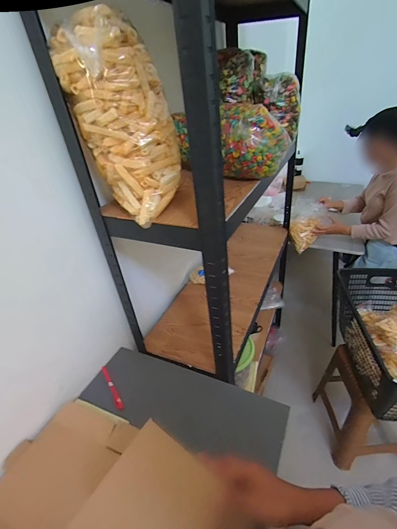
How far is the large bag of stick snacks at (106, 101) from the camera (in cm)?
49.3
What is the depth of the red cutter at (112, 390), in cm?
69.4
